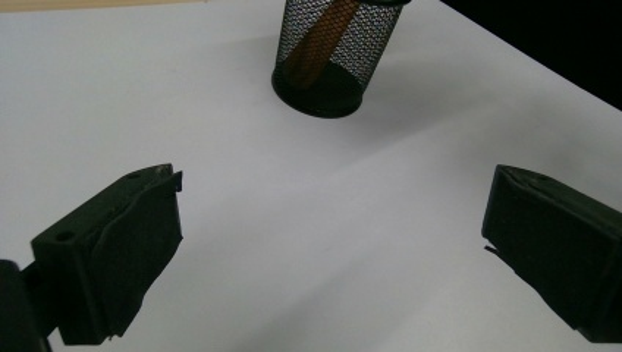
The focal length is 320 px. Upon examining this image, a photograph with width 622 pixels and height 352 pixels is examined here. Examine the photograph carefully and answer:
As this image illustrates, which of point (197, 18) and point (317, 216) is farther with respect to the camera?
point (197, 18)

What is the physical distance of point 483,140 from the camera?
300 millimetres

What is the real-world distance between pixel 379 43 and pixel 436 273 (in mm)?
168

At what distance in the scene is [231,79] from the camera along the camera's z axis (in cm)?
26.7

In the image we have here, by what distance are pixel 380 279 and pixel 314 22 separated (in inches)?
6.80

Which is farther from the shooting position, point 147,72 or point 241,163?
point 147,72

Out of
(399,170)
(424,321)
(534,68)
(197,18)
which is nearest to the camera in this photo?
(424,321)

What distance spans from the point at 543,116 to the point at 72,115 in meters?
0.449

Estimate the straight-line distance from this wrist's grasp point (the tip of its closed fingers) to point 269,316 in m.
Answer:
0.086

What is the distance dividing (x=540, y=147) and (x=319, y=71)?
242 millimetres

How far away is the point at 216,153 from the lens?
213mm

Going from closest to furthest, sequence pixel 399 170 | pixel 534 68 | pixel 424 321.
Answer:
pixel 424 321
pixel 399 170
pixel 534 68

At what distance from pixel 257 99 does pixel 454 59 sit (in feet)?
0.909

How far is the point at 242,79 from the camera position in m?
0.271

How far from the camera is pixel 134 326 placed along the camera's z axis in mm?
140

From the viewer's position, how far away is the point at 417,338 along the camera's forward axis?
6.55 inches

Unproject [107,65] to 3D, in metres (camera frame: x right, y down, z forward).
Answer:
(-0.156, -0.085, 0.242)

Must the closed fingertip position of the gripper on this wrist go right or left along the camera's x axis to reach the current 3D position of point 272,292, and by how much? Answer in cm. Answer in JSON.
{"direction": "left", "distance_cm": 3.0}

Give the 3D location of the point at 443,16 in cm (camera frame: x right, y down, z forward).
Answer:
(20.7, -24.9, 49.4)

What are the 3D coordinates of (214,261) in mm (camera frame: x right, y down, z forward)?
(-50, 45, 166)

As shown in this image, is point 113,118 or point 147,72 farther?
point 147,72

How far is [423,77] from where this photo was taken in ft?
1.149

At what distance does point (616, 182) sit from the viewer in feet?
1.012

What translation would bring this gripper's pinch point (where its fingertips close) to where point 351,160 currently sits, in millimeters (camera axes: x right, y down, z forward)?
(20, -14, 128)

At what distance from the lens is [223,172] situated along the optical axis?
0.670 feet

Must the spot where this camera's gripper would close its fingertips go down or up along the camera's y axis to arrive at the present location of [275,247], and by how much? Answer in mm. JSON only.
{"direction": "down", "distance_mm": 38}

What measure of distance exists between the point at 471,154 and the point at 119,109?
28.2cm
